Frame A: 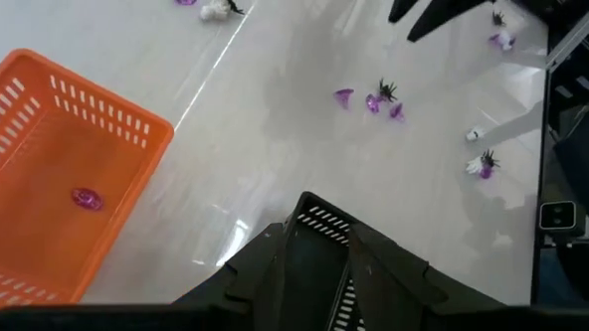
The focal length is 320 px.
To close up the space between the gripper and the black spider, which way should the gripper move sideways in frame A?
right
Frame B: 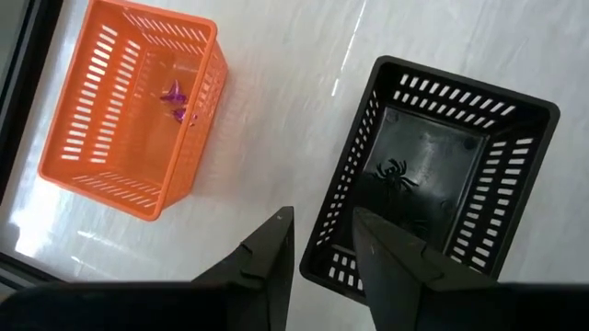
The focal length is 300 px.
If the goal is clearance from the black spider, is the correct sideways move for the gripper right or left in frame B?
left
